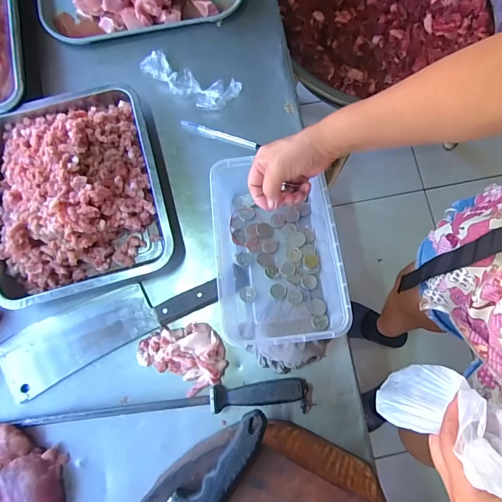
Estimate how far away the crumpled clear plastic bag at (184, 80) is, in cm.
60.8
